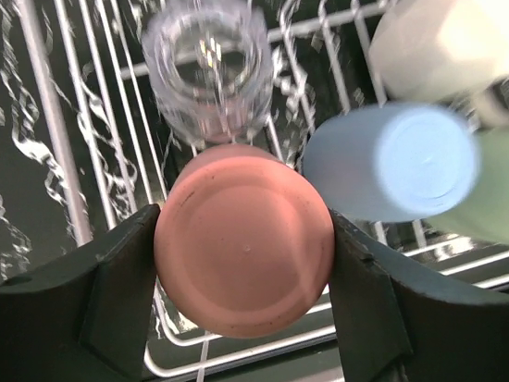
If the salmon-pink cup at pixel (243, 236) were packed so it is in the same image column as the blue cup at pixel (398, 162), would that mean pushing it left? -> No
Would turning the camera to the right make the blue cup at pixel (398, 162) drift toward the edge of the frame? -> No
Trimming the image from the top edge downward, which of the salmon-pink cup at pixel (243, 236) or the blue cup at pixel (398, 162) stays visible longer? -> The salmon-pink cup
